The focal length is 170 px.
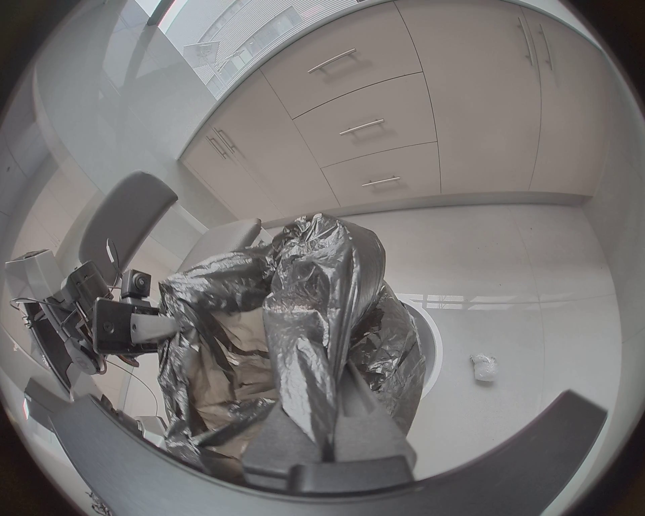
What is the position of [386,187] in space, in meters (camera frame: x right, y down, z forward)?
(0.262, -0.288, 0.657)

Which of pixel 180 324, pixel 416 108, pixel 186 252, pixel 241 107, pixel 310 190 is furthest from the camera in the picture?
pixel 186 252

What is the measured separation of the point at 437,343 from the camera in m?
0.246

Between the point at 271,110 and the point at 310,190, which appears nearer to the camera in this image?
the point at 271,110

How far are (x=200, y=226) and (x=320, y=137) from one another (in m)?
0.561

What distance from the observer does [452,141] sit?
0.409 metres

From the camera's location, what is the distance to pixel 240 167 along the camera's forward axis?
766 millimetres

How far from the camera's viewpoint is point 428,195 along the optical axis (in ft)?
2.007

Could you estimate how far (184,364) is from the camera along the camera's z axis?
0.091 metres

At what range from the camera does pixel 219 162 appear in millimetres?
765

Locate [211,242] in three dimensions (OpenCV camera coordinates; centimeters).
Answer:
(-32.1, -4.6, 45.2)

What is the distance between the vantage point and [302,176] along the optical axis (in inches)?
28.82

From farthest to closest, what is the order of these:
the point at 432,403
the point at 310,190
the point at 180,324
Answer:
the point at 310,190, the point at 432,403, the point at 180,324

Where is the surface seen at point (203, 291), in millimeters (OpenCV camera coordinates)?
(-98, 27, 126)

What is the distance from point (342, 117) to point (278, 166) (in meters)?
0.360

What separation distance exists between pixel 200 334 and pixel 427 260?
2.245ft

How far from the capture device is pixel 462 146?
0.405 m

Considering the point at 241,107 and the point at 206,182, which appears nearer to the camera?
the point at 241,107

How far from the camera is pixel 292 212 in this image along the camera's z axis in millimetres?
967

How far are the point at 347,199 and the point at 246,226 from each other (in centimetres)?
52.9

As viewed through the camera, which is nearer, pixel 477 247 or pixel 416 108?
pixel 416 108

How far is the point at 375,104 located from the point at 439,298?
64.0 cm

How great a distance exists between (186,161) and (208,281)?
115.3 centimetres
